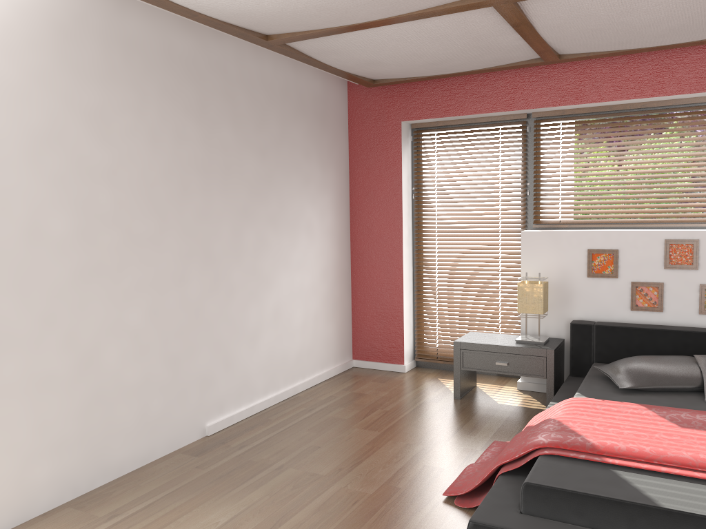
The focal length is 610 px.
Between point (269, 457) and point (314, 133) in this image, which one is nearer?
point (269, 457)

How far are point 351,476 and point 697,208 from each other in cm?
303

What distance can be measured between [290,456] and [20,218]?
1.85 meters

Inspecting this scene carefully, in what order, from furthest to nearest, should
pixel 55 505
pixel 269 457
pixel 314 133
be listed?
pixel 314 133 > pixel 269 457 > pixel 55 505

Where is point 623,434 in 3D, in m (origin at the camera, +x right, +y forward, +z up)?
(1.18, 2.68, -0.75)

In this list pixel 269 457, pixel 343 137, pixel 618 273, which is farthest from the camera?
pixel 343 137

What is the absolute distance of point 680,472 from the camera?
2352 millimetres

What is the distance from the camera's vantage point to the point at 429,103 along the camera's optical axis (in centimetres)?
490

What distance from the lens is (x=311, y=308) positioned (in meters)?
4.80

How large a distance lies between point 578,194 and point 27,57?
367 cm

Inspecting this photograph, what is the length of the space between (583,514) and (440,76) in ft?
10.8

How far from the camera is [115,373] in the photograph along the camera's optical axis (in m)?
3.15

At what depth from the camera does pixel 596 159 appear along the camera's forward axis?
452cm

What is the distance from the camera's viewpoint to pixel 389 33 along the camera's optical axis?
3.43 m

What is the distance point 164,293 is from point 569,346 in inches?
112

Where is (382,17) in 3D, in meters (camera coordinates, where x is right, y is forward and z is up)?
(0.16, 3.18, 1.29)

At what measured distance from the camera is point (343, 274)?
5253mm

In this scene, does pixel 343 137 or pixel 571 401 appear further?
pixel 343 137

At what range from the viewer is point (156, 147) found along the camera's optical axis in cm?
336

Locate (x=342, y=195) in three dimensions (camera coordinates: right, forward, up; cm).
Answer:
(-9, 520, 58)

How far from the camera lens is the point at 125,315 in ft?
10.5

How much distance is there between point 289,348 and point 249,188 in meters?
1.25

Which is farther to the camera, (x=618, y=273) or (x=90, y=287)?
(x=618, y=273)
